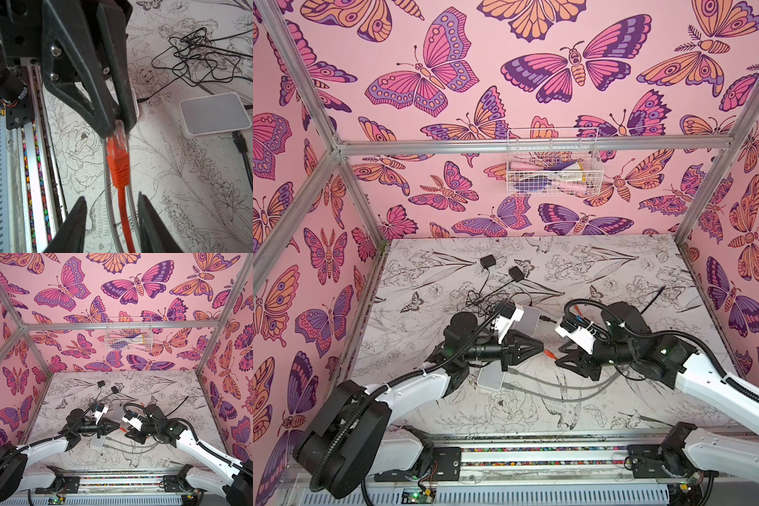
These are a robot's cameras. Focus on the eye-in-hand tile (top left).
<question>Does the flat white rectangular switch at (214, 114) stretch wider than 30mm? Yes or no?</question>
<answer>yes</answer>
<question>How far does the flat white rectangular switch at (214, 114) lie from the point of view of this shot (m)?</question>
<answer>0.26</answer>
